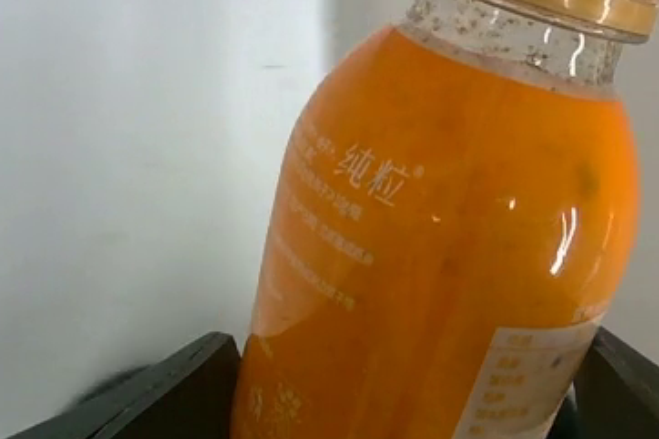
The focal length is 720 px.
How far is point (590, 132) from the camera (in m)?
0.106
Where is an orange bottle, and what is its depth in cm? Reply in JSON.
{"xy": [452, 230], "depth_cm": 10.1}
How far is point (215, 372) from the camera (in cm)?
13.1
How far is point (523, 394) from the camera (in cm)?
11.6
